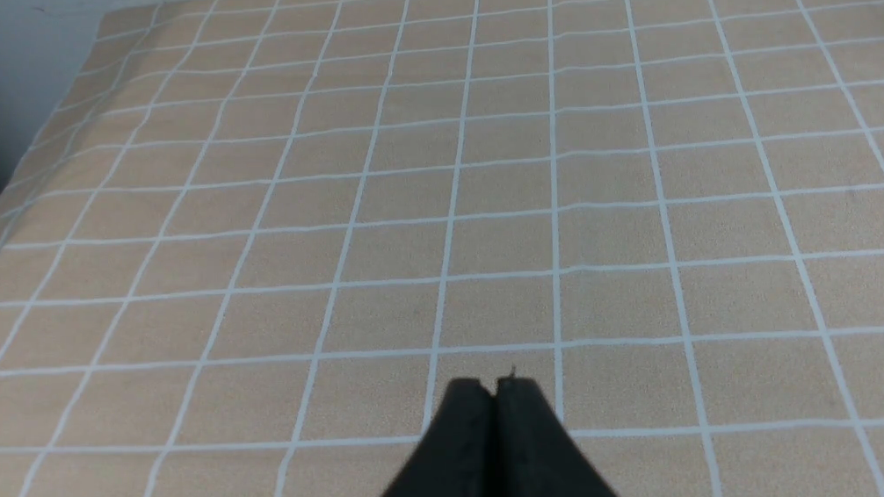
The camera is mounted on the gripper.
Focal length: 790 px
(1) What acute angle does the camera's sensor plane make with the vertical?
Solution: 42 deg
